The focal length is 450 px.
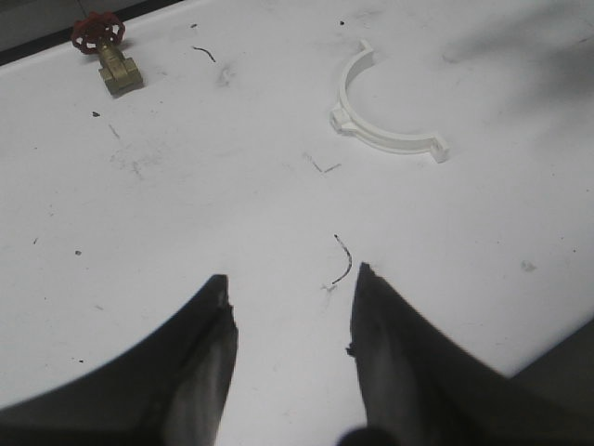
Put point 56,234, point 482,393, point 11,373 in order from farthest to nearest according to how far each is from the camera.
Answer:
1. point 56,234
2. point 11,373
3. point 482,393

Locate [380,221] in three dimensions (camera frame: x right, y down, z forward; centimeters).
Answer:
(6.8, 1.6, 37.0)

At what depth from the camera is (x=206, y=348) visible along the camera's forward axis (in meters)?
0.090

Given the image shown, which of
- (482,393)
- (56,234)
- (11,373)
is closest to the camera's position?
(482,393)

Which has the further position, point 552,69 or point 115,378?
point 552,69

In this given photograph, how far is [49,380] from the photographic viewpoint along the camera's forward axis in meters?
0.312

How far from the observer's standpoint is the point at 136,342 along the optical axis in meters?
0.321

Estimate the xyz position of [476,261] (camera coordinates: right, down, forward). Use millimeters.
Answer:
(137, 45, 351)

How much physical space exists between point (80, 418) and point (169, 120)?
1.293 feet

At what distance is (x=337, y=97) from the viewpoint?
1.446 feet

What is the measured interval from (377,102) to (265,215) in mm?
159

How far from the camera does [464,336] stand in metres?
0.321

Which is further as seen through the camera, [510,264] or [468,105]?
[468,105]

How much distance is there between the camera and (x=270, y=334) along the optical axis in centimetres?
32.5

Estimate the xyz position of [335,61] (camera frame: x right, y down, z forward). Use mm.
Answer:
(38, -143, 465)

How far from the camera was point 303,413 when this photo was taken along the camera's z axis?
29.8cm

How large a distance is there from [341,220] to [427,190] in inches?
3.12

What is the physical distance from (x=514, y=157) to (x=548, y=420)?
37.8cm

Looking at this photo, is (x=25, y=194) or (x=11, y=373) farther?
(x=25, y=194)

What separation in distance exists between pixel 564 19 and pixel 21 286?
576 mm

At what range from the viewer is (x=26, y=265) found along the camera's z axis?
1.167 feet

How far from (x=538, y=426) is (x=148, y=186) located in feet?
1.215

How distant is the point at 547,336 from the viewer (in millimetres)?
320
